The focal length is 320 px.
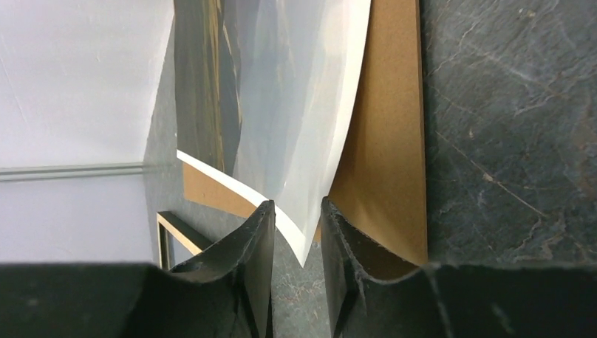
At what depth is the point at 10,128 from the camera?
68.5cm

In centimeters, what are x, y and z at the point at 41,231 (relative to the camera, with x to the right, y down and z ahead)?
(-66.4, 16.1, 82.0)

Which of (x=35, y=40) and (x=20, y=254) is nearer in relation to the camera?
(x=35, y=40)

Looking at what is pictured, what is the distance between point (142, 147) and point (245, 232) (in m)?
0.89

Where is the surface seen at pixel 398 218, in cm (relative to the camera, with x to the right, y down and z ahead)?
(4.3, 2.1, 13.7)

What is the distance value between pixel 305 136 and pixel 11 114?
750 millimetres

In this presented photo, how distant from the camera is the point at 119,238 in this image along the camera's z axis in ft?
2.94

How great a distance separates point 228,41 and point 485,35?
0.776 feet

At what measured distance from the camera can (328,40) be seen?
16.9cm

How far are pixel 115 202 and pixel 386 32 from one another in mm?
988

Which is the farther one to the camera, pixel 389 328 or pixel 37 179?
pixel 37 179

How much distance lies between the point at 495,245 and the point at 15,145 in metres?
0.97

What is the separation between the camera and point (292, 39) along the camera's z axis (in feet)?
0.66

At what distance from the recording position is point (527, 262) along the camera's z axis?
10.1 centimetres

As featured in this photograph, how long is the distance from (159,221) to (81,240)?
16.45 inches

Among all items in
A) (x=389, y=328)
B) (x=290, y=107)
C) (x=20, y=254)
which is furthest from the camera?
(x=20, y=254)

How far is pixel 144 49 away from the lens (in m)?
0.57

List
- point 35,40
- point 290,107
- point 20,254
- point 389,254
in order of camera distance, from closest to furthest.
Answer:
point 389,254, point 290,107, point 35,40, point 20,254

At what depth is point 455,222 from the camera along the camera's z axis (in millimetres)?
121

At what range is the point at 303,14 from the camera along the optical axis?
190 mm

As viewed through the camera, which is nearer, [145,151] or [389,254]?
[389,254]

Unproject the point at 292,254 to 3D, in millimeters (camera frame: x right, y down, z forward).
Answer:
(-4, 60, 226)

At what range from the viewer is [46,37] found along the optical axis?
0.51 meters
